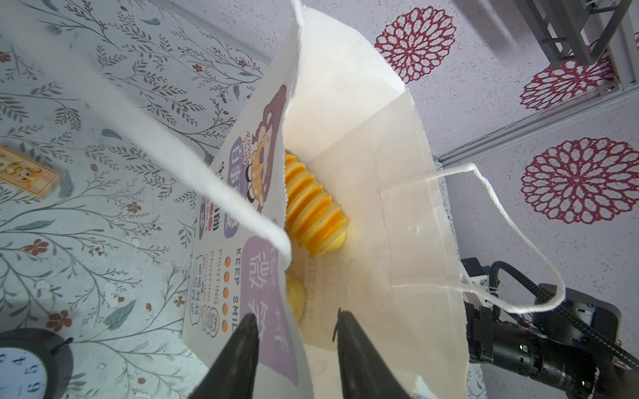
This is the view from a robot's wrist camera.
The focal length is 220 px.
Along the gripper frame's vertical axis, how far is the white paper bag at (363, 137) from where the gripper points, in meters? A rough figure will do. Up by 0.04 m.
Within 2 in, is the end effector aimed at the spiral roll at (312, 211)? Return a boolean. True
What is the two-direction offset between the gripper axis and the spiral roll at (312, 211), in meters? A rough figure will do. Right by 0.01 m, then down by 0.03 m.
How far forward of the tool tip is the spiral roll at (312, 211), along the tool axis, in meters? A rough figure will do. 0.14 m.
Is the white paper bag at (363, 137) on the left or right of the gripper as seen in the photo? Right.
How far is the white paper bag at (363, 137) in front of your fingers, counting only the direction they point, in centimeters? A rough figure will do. 16 cm.
